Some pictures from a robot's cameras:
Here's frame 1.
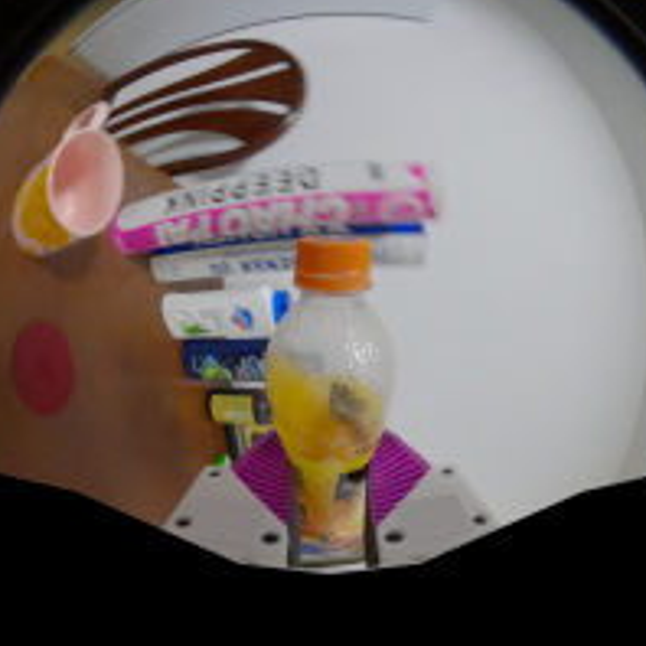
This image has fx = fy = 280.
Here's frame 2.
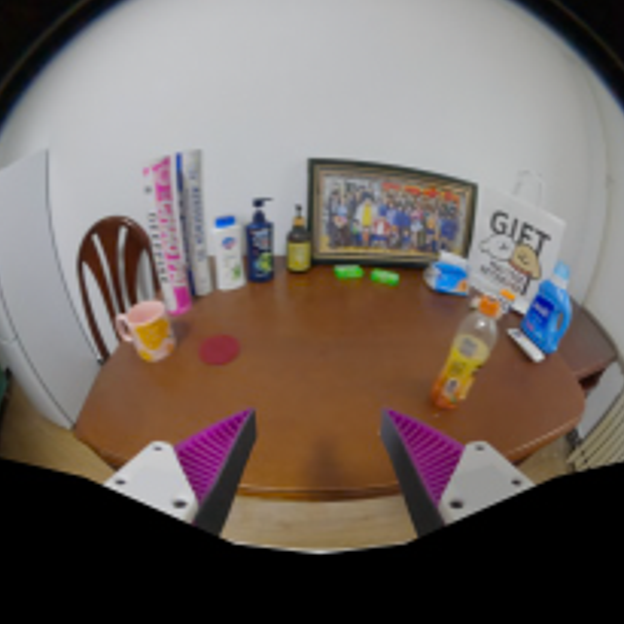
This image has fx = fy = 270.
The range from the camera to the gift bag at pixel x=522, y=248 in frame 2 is 60.8 centimetres.
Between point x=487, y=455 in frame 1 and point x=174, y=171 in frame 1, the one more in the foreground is point x=174, y=171 in frame 1.
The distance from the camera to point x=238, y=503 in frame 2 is 105.8 centimetres.
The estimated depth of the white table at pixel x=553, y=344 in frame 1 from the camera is 61.1 centimetres.
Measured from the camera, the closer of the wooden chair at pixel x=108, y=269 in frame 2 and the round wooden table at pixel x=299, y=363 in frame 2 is the round wooden table.
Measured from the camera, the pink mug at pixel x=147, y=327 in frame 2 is 43.6 centimetres away.
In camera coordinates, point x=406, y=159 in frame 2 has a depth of 76.8 centimetres.
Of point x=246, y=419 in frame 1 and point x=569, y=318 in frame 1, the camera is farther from point x=569, y=318 in frame 1.
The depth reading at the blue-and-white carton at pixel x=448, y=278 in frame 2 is 73.8 centimetres.
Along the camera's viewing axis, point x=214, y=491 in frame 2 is 7.4 centimetres out.
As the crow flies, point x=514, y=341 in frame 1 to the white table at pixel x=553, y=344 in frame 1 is 15.8 centimetres.
